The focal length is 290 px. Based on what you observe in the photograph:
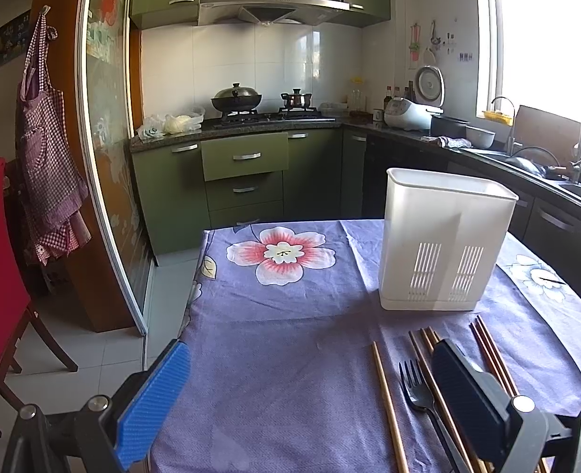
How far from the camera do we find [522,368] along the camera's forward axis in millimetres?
216

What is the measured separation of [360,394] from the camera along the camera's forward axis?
0.227 m

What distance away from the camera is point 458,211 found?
25.0 cm

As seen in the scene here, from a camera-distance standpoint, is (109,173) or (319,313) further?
(109,173)

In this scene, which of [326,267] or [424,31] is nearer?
[326,267]

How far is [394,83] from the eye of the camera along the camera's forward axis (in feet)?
5.951

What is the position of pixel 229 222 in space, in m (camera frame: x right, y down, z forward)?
(-0.380, -0.092, 1.780)

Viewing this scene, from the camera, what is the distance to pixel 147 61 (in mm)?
1611

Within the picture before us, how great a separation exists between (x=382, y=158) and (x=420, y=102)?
56.0 centimetres

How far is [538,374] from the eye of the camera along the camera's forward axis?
20.2 cm

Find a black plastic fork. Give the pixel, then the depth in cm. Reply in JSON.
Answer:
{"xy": [420, 389], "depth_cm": 21.9}

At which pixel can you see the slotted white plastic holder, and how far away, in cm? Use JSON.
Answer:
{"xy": [446, 240], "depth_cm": 26.8}

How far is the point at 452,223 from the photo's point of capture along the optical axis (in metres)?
0.257

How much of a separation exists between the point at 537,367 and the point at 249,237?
478 millimetres

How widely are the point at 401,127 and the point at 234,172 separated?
0.928 metres

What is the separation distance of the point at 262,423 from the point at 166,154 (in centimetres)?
154.3

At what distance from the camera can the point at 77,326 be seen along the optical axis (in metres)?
1.243

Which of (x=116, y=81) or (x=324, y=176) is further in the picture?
(x=324, y=176)

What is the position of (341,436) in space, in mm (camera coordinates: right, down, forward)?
(39, 158, 189)
